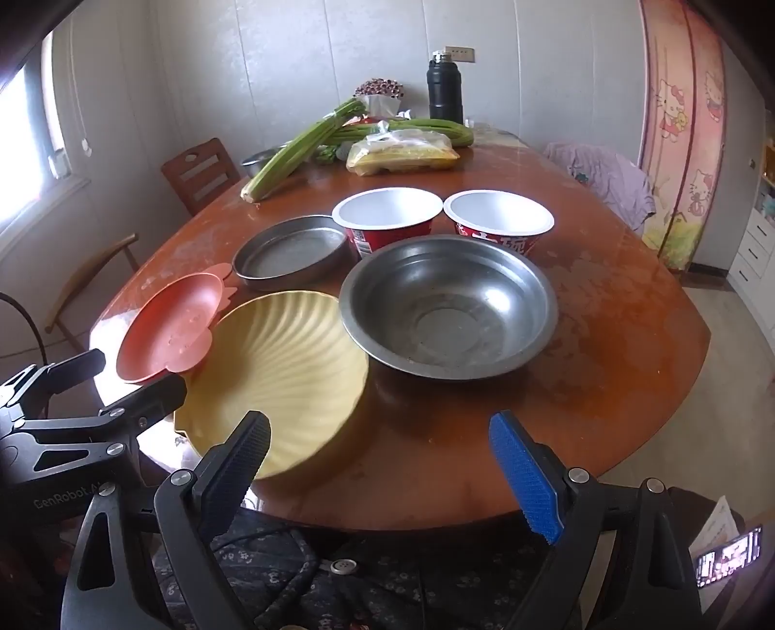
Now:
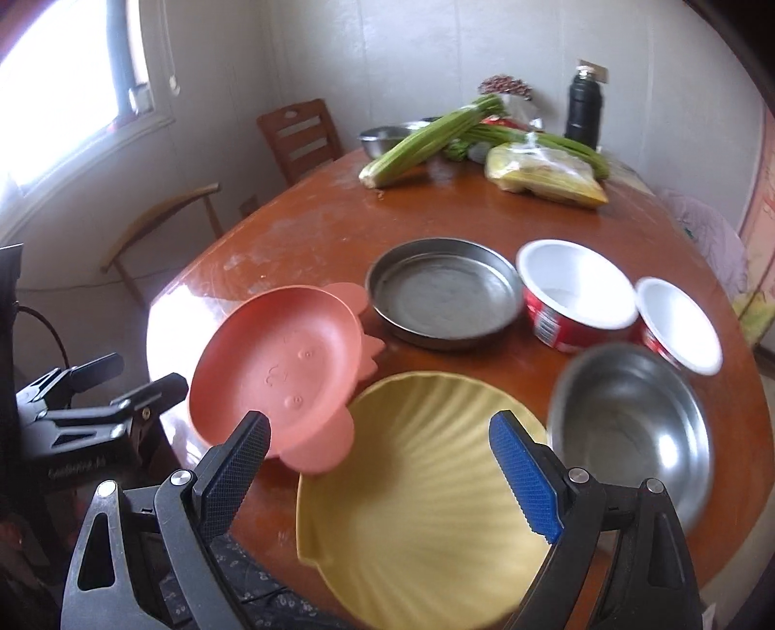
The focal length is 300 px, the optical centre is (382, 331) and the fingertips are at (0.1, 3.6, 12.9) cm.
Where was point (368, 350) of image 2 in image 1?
[226, 294]
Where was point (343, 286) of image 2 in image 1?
[216, 266]
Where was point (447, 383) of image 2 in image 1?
[278, 298]
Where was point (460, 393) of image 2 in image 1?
[289, 303]
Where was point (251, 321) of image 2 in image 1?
[155, 311]
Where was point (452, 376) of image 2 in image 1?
[279, 293]
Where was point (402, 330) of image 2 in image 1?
[256, 281]
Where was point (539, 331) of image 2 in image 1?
[362, 254]
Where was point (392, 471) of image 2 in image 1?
[246, 369]
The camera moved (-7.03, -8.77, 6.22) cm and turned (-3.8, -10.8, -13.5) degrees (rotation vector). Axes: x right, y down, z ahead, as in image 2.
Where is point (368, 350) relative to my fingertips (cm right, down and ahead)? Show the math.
Match in image 1: (226, 294)
Lens distortion: too large to triangulate
Estimated depth ≈ 19.7 cm
Right of the camera = (x - centre x) * depth / focal length = (368 - 382) * 19.7 / 300 = -0.9 cm
Down from the camera = (y - centre y) * depth / focal length = (350 - 331) * 19.7 / 300 = 1.2 cm
Offset = (right, down, depth) - fingertips = (-0.9, 1.2, 19.7) - (0.1, 3.6, 12.9) = (-1.0, -2.4, 6.8) cm
Would closing now pinch that exact spot? no
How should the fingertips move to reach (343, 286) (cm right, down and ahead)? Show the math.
Match in image 1: (216, 266)
Lens distortion: too large to triangulate
Estimated depth ≈ 24.7 cm
Right of the camera = (x - centre x) * depth / focal length = (343 - 382) * 24.7 / 300 = -3.2 cm
Down from the camera = (y - centre y) * depth / focal length = (286 - 331) * 24.7 / 300 = -3.7 cm
Offset = (right, down, depth) - fingertips = (-3.2, -3.7, 24.7) - (0.1, 3.6, 12.9) = (-3.3, -7.3, 11.8) cm
Would closing now pinch that exact spot? no
